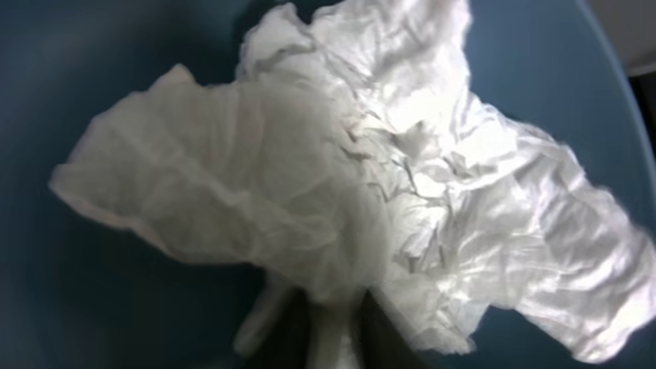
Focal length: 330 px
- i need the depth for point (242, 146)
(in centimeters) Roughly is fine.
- ~10 cm
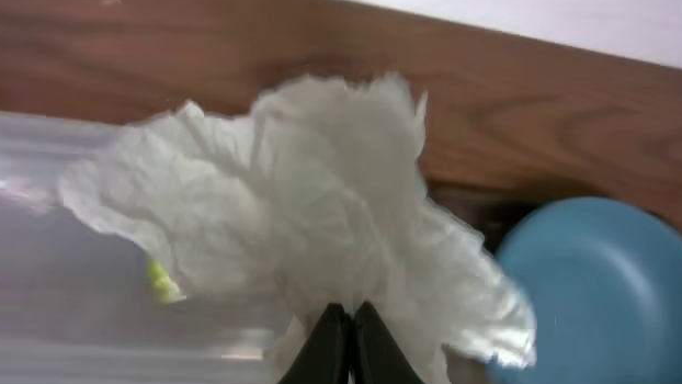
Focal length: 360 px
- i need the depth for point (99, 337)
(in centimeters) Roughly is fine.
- ~25 cm
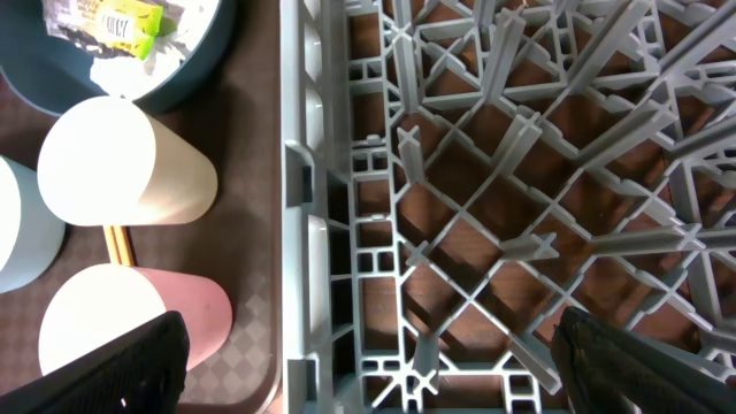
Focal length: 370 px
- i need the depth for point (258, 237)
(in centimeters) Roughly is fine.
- ~27 cm
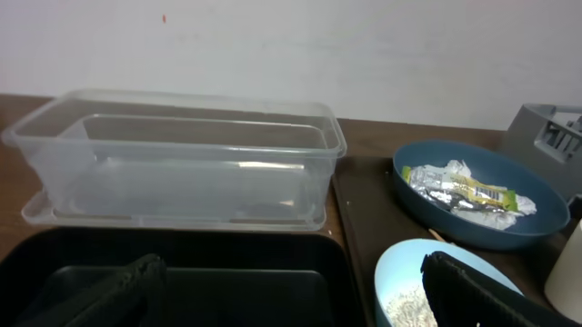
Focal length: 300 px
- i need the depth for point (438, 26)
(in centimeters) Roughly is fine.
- ~54 cm
